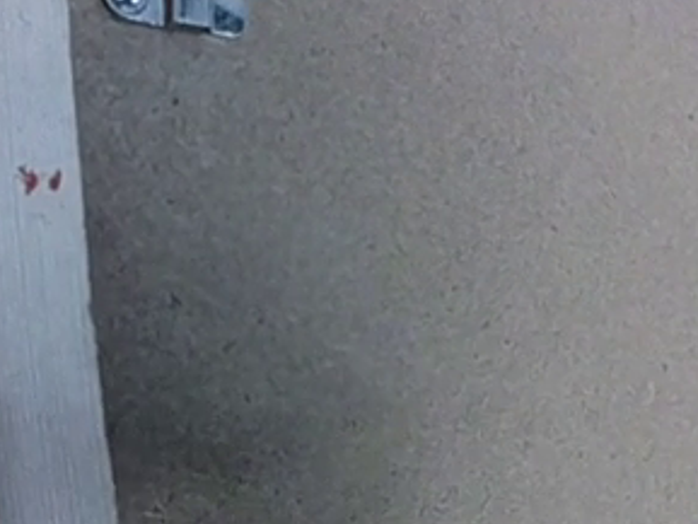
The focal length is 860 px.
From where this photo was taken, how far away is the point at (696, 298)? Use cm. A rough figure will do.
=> 21
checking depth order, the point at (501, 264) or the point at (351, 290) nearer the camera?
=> point at (351, 290)
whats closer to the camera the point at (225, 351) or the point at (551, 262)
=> point at (225, 351)
